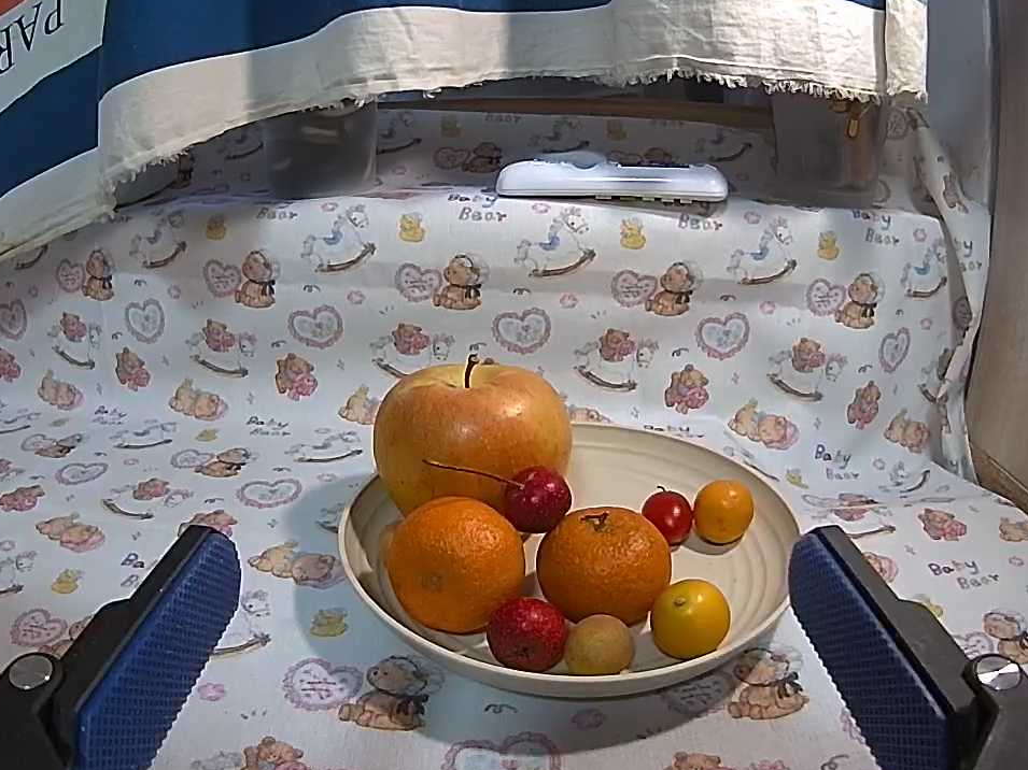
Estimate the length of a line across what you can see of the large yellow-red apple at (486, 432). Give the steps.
Actual span ≈ 8.3 cm
Opposite edges: (373, 439), (570, 427)
Span in pixels = sqrt((570 - 373)^2 + (439 - 427)^2) = 197 px
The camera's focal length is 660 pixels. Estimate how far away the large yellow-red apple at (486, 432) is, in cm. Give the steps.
Distance = focal length * actual span / span in pixels = 660 * 8.3 / 197 = 27.8 cm
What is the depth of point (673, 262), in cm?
39.6
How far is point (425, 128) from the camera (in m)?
0.512
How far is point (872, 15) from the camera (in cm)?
30.1
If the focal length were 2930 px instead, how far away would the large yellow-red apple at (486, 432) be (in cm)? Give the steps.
Distance = focal length * actual span / span in pixels = 2930 * 8.3 / 197 = 123.4 cm
